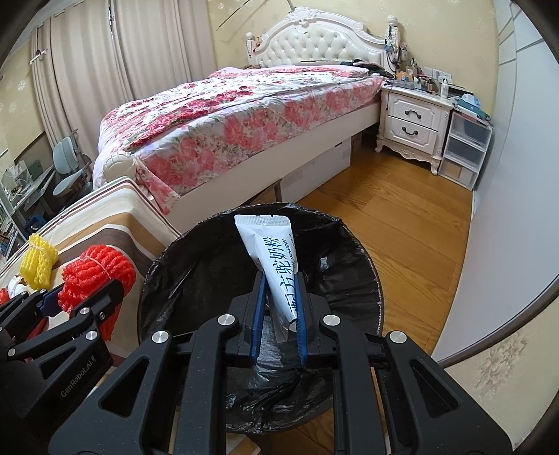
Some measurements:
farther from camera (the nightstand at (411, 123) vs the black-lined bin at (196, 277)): nightstand
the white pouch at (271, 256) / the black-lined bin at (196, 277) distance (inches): 8.2
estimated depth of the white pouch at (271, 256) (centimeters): 12.1
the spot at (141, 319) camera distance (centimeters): 18.9
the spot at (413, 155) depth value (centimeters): 132.3
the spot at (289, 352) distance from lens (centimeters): 24.1
